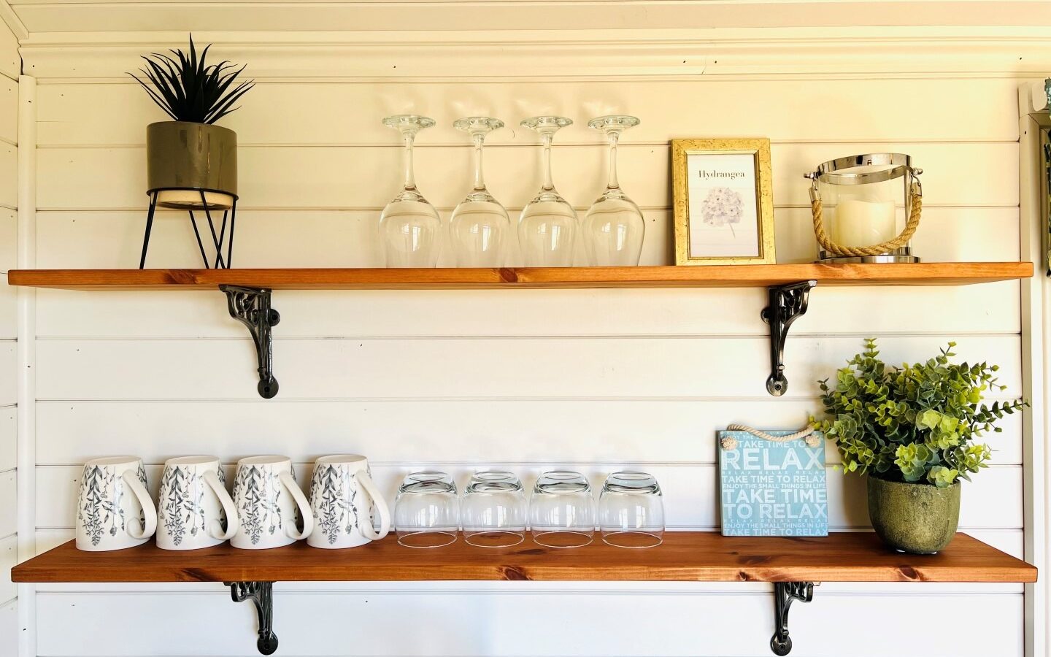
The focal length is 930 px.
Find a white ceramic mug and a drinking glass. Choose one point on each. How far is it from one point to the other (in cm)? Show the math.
White ceramic mug: at (114, 504), depth ≈ 117.7 cm
Drinking glass: at (410, 209), depth ≈ 116.3 cm
Difference across the image ≈ 52.8 cm
Depth difference = 117.7 - 116.3 = 1.4 cm
Straight-line distance = √(difference across the image² + depth difference²) = √(52.8² + 1.4²) = 52.8 cm
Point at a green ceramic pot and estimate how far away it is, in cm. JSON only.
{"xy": [914, 514], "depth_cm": 114.4}
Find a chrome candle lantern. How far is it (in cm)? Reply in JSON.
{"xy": [866, 208], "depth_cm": 116.0}
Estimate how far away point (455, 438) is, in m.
1.280
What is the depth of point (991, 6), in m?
1.221
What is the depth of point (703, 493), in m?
1.275
